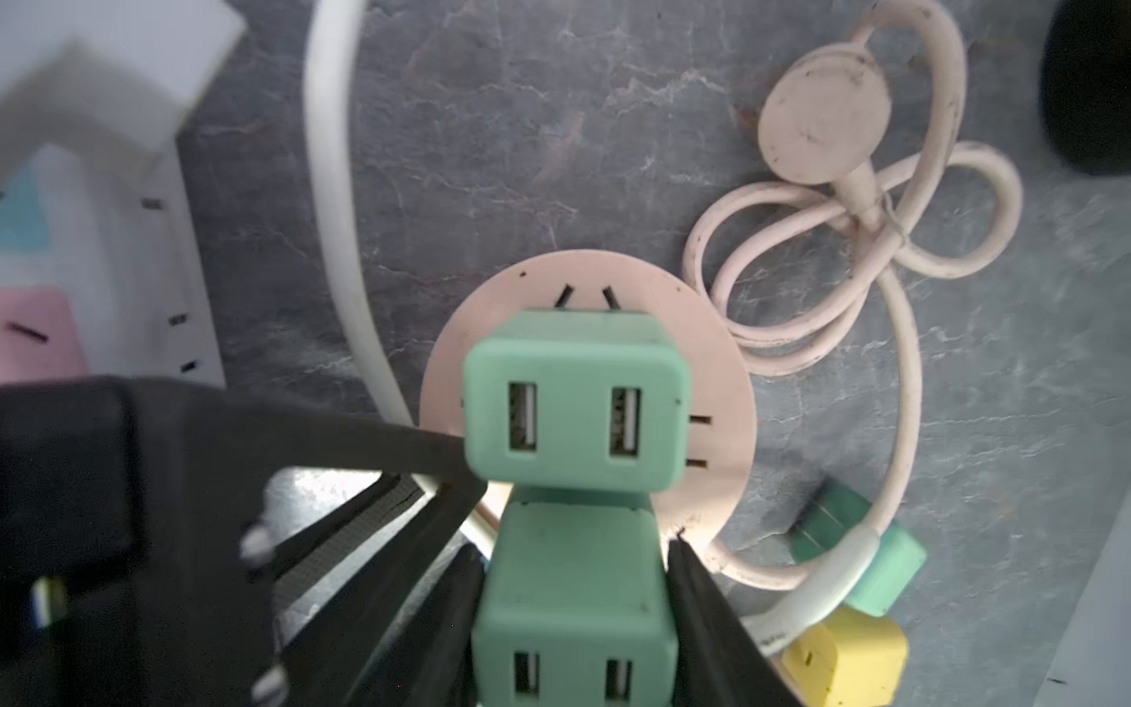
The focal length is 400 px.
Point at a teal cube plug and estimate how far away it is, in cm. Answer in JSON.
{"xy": [618, 384], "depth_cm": 6.6}
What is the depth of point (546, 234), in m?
0.144
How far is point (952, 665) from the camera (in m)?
0.251
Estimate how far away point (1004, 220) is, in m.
0.161
